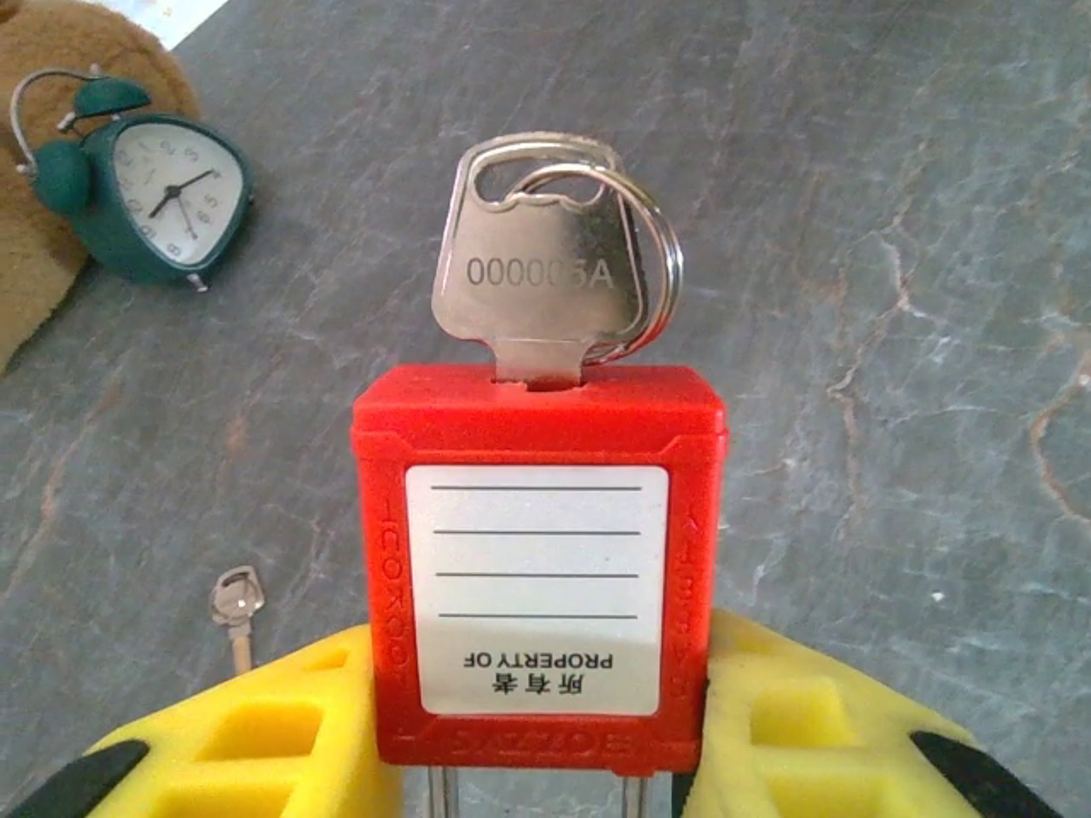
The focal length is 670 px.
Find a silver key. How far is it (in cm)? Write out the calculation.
Location: (539, 276)
Endpoints: (444, 243), (641, 274)
Apparent span = √((641 - 444)² + (274 - 243)²) = 199 px
True span ≈ 2.5 cm
Distance from the camera = focal length · true span / apparent span = 670 · 2.5 / 199 = 8.4 cm
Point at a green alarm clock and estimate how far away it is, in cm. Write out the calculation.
Location: (154, 188)
Endpoints: (80, 238), (155, 114)
Apparent span = √((155 - 80)² + (238 - 114)²) = 145 px
True span ≈ 7.5 cm
Distance from the camera = focal length · true span / apparent span = 670 · 7.5 / 145 = 34.7 cm
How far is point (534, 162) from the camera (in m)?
0.082
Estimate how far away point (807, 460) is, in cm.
25.1
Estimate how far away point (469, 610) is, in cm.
7.2
